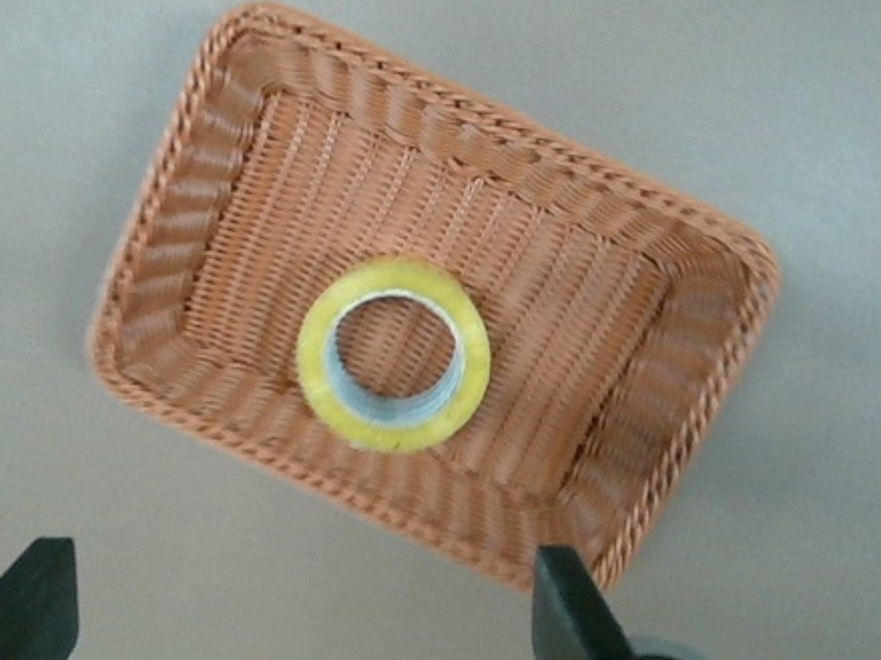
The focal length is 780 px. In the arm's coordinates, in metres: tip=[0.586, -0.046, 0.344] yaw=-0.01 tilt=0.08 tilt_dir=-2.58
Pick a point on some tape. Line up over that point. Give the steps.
Tape: pixel (378, 424)
Where the gripper would land: (377, 319)
Offset right in the image ≈ 0.002 m
Offset up in the image ≈ -0.056 m
Image right, in the arm's axes = (cos(yaw), sin(yaw)) = (cos(-0.01), sin(-0.01)) = (1.000, -0.010)
Image up, in the arm's axes = (-sin(yaw), cos(yaw)) = (0.010, 1.000)
Move = offset right × image right + offset up × image up = 0.002 × (1.000, -0.010) + (-0.056) × (0.010, 1.000) = (0.001, -0.056) m
Goal = tip + move = (0.586, -0.046) + (0.001, -0.056) = (0.587, -0.102) m
Distance to move = √(0.001² + (-0.056)²) = 0.056 m
Lined up before moving (within 0.02 m)? 0.056 ≥ 0.02, so no
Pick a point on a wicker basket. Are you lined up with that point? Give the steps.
Wicker basket: pixel (316, 155)
Where the gripper would land: (377, 319)
Offset right in the image ≈ -0.037 m
Offset up in the image ≈ 0.105 m
Image right, in the arm's axes = (cos(yaw), sin(yaw)) = (cos(-0.01), sin(-0.01)) = (1.000, -0.010)
Image up, in the arm's axes = (-sin(yaw), cos(yaw)) = (0.010, 1.000)
Move = offset right × image right + offset up × image up = -0.037 × (1.000, -0.010) + 0.105 × (0.010, 1.000) = (-0.036, 0.105) m
Goal = tip + move = (0.586, -0.046) + (-0.036, 0.105) = (0.550, 0.059) m
Distance to move = √((-0.036)² + 0.105²) = 0.111 m
Lined up (within 0.02 m)? 0.111 ≥ 0.02, so no
